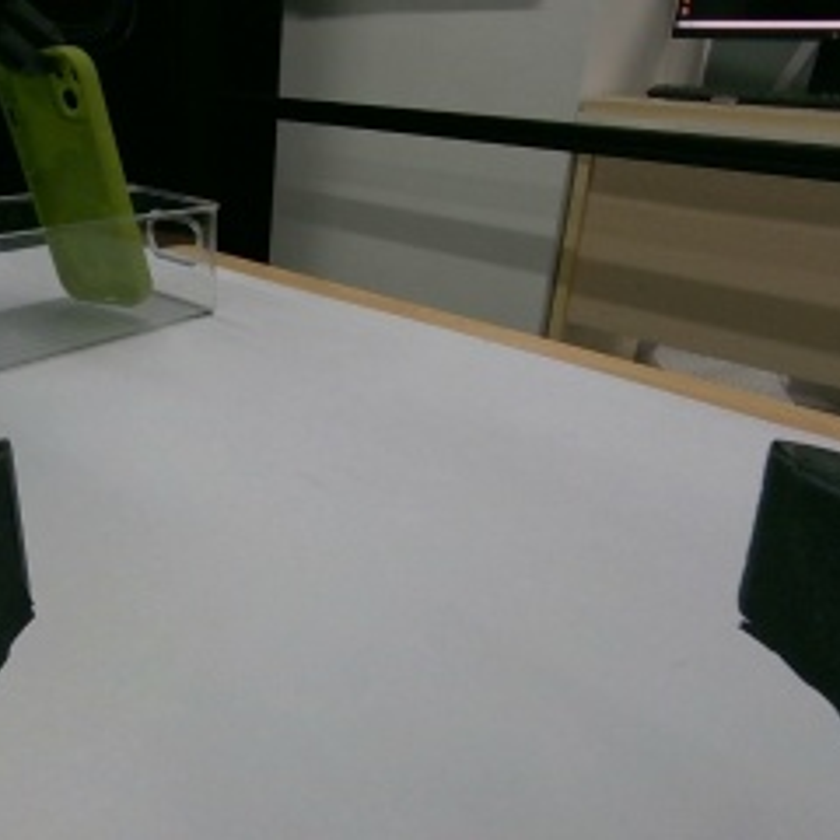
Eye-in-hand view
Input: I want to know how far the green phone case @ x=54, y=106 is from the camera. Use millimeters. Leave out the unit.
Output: 440
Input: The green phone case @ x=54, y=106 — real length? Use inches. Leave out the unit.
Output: 5.2
